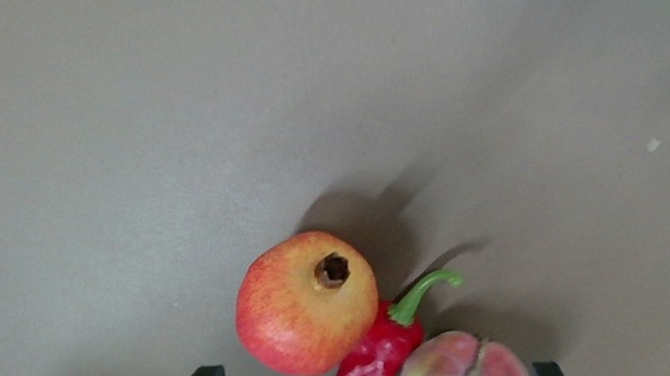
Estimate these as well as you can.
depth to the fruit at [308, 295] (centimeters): 25.7
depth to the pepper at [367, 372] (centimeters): 31.4
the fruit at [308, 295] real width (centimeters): 7.4
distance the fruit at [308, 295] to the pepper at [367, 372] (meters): 0.086
